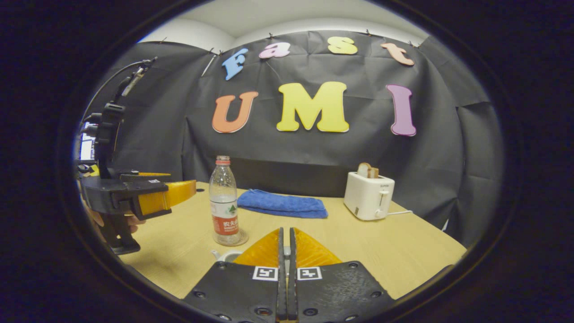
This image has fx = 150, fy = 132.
**Question:** Using depth, how far is pixel column 365, row 69 from the bottle located at column 223, row 202? In cm, please. Just the number.
**Answer:** 92.5

**Question:** Between pixel column 391, row 120 and pixel column 264, row 95, which is at greater depth?
**Answer:** pixel column 264, row 95

